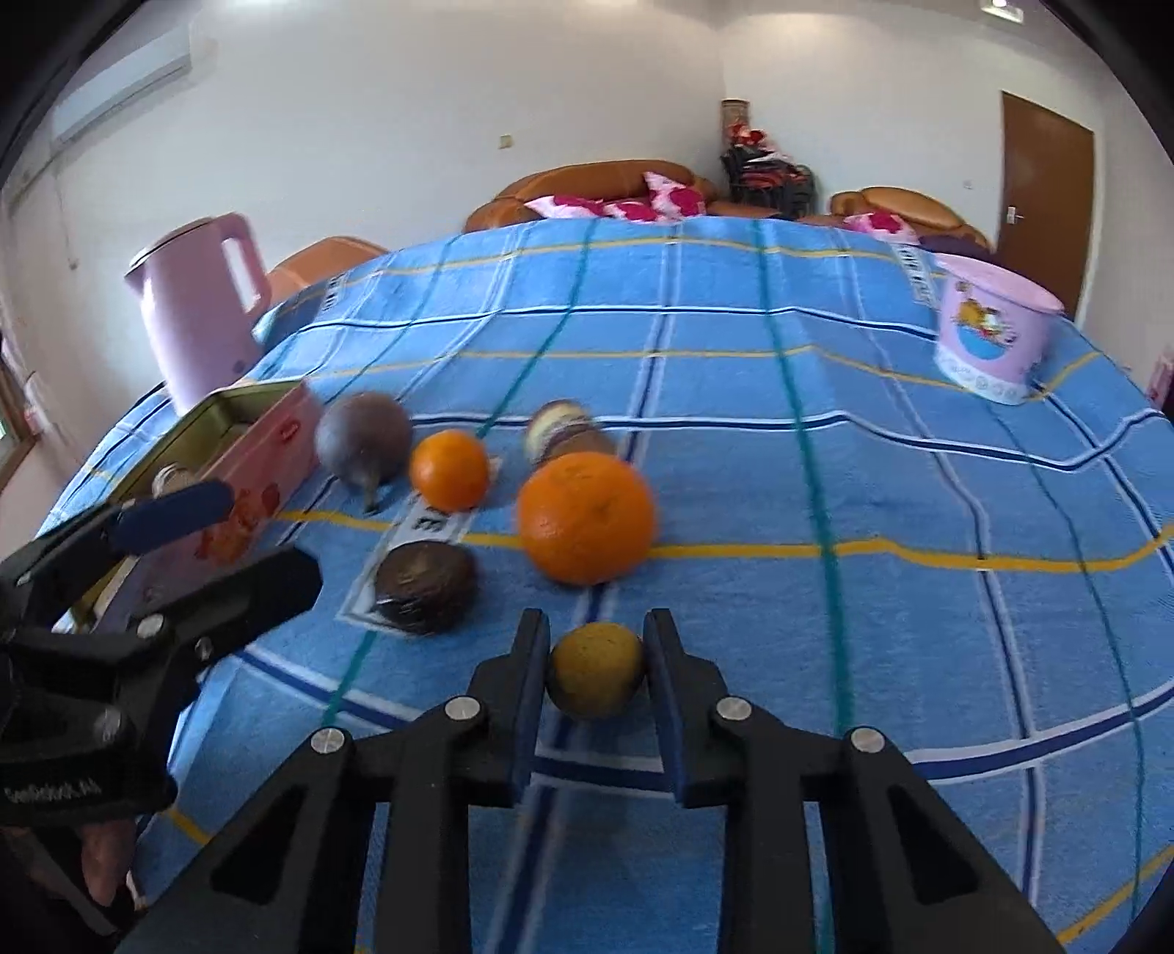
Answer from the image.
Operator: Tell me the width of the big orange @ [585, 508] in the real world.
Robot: Approximately 4.5 cm
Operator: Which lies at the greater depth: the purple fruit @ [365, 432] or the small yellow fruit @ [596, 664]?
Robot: The purple fruit
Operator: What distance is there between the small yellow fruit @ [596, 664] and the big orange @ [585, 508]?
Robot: Approximately 4.9 cm
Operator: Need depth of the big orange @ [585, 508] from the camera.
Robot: Approximately 13.5 cm
